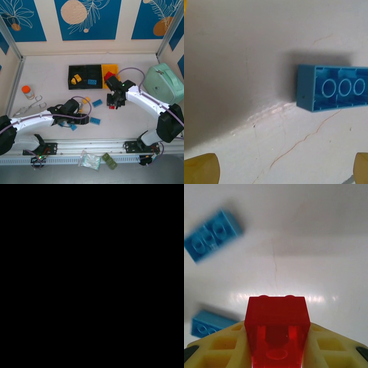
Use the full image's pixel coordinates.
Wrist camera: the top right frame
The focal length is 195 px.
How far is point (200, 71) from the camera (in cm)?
11.2
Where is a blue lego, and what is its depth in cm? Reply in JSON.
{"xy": [337, 88], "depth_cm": 14.1}
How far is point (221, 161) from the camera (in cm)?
12.7
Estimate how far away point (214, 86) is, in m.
0.117
